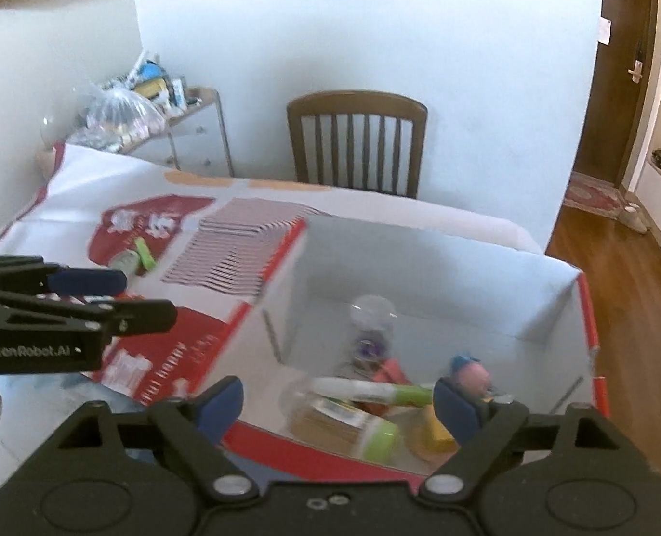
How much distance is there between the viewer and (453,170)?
117.3cm

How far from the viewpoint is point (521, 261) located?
302 millimetres

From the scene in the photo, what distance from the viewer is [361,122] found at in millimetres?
1159

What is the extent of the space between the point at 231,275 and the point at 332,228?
6.81 inches

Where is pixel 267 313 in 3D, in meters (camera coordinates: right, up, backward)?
(-0.054, -0.039, -0.303)

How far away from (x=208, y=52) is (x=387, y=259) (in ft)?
4.036

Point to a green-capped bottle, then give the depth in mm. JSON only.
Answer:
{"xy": [348, 425], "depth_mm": 251}

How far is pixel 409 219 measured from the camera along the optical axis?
0.532m

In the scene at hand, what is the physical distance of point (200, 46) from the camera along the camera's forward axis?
1112mm

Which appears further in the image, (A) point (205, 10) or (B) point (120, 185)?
(A) point (205, 10)

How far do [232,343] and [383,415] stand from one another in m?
0.149

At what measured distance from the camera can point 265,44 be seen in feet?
3.485

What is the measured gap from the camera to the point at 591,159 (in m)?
2.184

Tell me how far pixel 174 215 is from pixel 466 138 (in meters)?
0.947

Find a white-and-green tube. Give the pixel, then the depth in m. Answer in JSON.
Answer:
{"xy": [372, 390], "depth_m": 0.277}

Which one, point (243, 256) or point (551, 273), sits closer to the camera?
point (551, 273)

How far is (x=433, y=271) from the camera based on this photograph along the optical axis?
1.132 feet

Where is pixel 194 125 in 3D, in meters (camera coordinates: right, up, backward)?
(-0.477, 0.512, -1.138)

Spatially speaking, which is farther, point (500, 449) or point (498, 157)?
point (498, 157)
